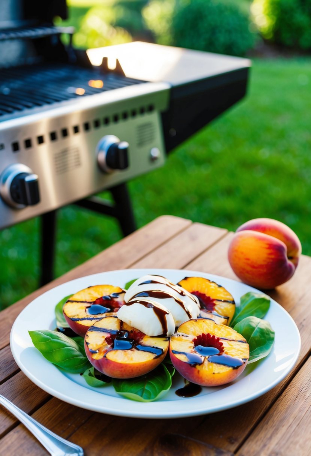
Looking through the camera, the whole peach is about 0.844 m away.
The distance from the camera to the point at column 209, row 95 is 1.206 m.
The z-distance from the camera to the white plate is 0.663 m.
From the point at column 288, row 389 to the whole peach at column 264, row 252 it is 0.178 m.
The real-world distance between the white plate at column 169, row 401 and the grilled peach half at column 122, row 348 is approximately 0.061 m.
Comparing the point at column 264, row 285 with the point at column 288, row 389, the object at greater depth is the point at column 264, row 285.
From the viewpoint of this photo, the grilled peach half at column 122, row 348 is 0.676 m away.
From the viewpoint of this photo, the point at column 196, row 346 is 0.679 m away.
